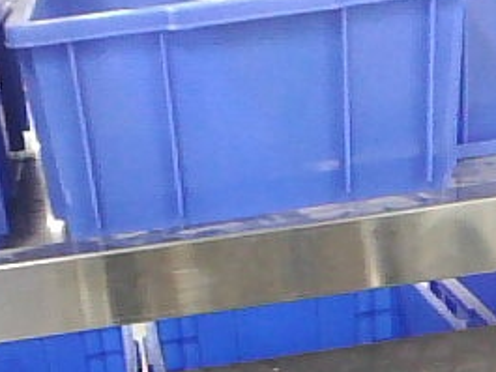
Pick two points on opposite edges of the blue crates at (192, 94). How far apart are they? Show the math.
Physical size ~ 31.7 cm
Edges: (34, 114), (459, 61)
Apparent size = sqrt((459 - 34)**2 + (114 - 61)**2) = 428 px
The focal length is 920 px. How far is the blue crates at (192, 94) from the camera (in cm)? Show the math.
Distance from the camera = focal length * physical size / apparent size = 920 * 31.7 / 428 = 68.1 cm
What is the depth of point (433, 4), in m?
0.670
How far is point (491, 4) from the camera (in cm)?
77.4
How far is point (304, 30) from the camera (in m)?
0.670
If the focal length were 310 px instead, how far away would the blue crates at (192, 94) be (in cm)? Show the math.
Distance from the camera = focal length * physical size / apparent size = 310 * 31.7 / 428 = 23.0 cm
